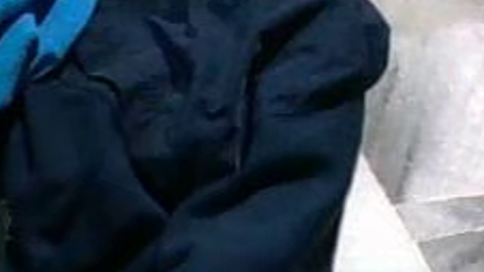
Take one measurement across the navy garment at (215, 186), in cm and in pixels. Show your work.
Physical span ≈ 12.3 cm
Edge pixels: (9, 134), (339, 218)
Span in the image = √((339 - 9)² + (218 - 134)²) = 341 px
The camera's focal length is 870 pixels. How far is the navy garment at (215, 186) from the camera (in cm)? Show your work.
Distance = focal length · physical span / span in the image = 870 · 12.3 / 341 = 31.4 cm
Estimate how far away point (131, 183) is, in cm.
30.9
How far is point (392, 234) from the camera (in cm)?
99.6
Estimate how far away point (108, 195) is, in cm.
30.9
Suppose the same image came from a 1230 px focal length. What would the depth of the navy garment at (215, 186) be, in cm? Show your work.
Distance = focal length · physical span / span in the image = 1230 · 12.3 / 341 = 44.4 cm
